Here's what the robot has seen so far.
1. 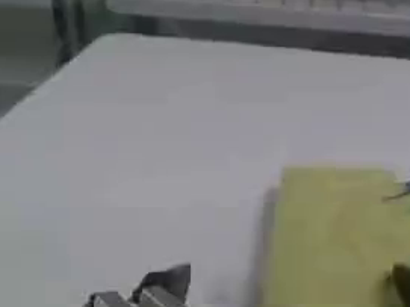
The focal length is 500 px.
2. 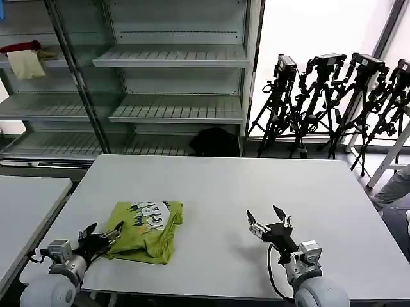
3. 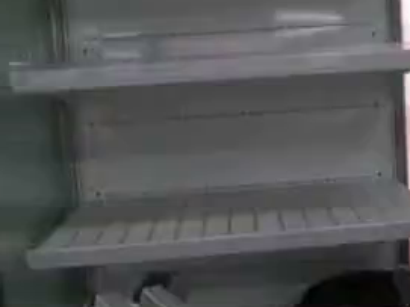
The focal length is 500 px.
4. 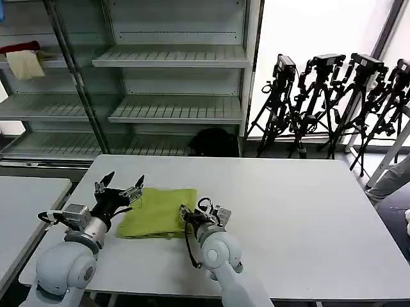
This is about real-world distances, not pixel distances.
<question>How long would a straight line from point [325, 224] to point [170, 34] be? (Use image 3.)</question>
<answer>66.8 centimetres</answer>
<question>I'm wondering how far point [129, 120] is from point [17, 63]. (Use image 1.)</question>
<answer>121.4 centimetres</answer>
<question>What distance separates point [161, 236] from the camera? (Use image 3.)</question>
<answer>109.5 centimetres</answer>
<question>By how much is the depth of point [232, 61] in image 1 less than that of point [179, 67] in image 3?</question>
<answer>47.3 centimetres</answer>
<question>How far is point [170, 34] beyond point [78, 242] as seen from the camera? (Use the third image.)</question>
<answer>25.3 centimetres</answer>
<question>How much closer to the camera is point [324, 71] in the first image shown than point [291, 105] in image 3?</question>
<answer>85.4 centimetres</answer>
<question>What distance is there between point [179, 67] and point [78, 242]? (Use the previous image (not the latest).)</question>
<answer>44.1 centimetres</answer>
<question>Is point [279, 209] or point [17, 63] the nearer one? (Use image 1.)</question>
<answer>Point [279, 209]</answer>
